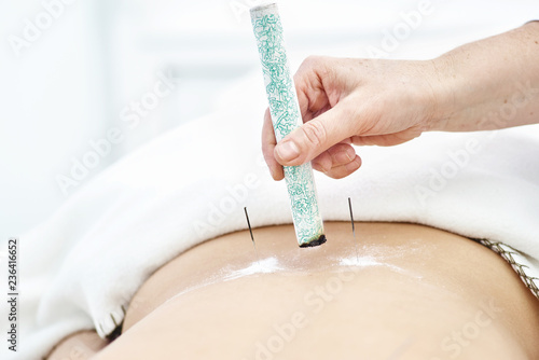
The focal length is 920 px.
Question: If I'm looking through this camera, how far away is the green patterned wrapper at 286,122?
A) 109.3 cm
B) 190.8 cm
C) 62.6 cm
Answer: C

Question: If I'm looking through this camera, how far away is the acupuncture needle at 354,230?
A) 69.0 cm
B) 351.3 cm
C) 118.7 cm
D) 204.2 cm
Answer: A

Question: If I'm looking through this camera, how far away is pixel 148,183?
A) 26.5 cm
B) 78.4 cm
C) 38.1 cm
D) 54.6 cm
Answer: B

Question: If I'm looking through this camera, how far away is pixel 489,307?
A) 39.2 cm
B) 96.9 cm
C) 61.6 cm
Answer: C

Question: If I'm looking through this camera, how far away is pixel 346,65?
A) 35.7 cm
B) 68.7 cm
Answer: B

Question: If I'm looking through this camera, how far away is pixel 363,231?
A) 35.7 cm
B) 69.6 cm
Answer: B

